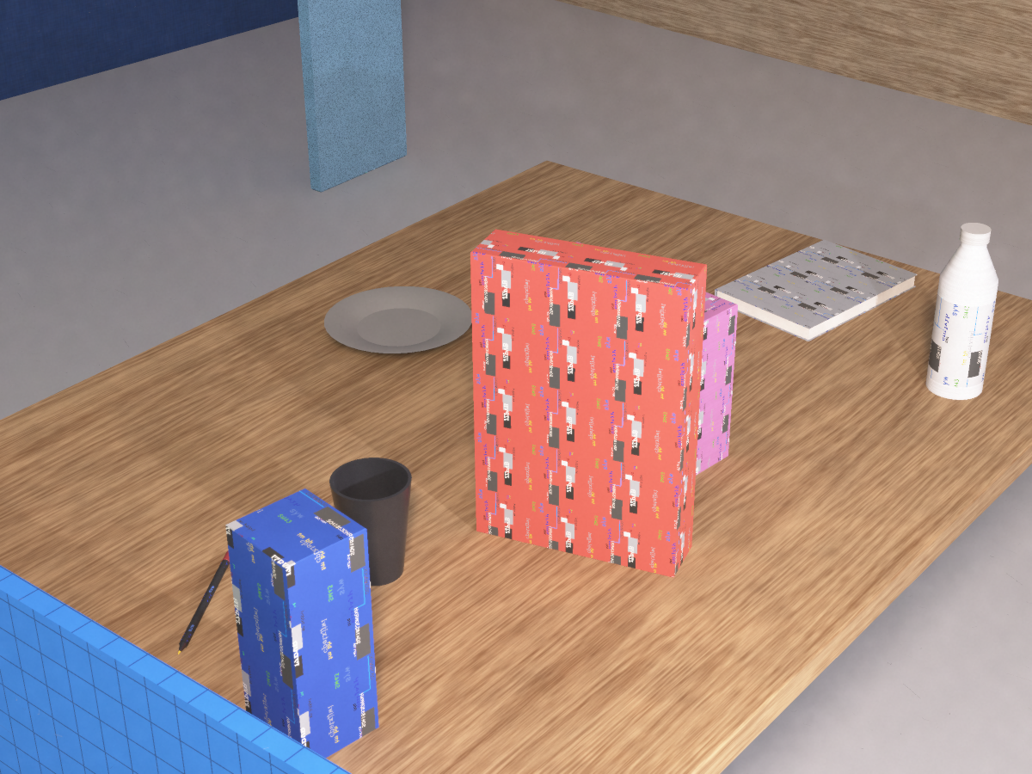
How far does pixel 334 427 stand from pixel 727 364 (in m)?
0.414

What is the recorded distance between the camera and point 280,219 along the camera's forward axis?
12.815 feet

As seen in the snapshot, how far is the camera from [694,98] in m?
4.621

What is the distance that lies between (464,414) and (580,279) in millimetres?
396

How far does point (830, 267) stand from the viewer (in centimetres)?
201.8

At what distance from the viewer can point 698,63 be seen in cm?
488.7

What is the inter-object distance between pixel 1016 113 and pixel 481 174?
1462 mm

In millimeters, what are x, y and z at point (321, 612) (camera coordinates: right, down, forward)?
(-143, 166, 1225)

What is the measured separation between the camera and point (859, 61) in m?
4.721

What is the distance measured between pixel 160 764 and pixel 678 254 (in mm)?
1066

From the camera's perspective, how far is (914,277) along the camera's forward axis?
200.2 centimetres

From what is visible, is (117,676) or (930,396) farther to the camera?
(930,396)

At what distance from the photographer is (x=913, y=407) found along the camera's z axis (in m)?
1.756

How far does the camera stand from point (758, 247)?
2.112 meters

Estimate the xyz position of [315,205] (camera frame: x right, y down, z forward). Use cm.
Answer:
(-48.0, -43.5, 398.1)

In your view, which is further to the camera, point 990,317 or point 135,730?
point 990,317

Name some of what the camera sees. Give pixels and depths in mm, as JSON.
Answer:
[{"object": "book", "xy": [816, 289], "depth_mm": 1966}, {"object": "plate", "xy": [398, 319], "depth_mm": 1934}]

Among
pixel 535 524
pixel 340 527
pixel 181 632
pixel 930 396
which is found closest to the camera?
pixel 340 527
